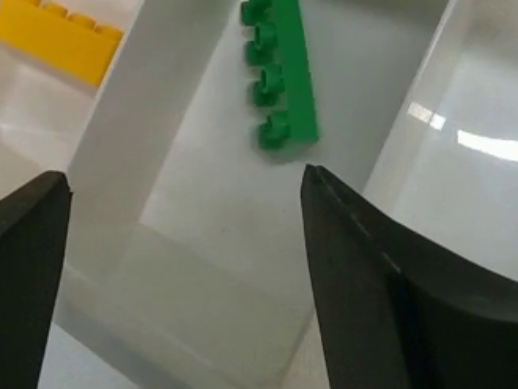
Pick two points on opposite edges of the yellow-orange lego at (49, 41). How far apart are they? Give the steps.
Real size ≈ 2.5 cm
Edges: (41, 62), (64, 8)
Size in the image = sqrt((64 - 41)^2 + (62 - 8)^2) = 59 px
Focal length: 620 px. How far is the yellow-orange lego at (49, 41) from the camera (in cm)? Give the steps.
Depth = focal length * real size / size in the image = 620 * 2.5 / 59 = 26.3 cm
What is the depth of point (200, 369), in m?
0.153
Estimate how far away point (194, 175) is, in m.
0.246
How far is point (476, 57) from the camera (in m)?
0.213
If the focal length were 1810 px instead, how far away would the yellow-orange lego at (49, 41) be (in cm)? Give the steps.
Depth = focal length * real size / size in the image = 1810 * 2.5 / 59 = 76.7 cm
